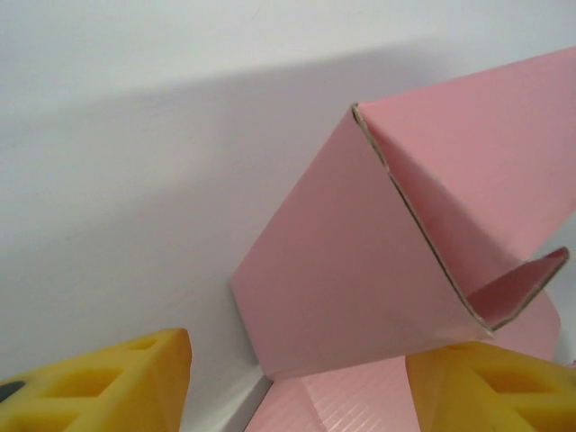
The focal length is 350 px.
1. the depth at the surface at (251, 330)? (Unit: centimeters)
13.3 centimeters
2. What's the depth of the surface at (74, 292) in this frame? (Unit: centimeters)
12.1 centimeters
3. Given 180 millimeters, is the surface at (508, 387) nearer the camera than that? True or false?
true
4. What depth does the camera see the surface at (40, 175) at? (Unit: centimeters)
12.8 centimeters
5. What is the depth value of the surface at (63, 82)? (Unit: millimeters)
143 millimeters
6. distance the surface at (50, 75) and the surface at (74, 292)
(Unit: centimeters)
8.9 centimeters
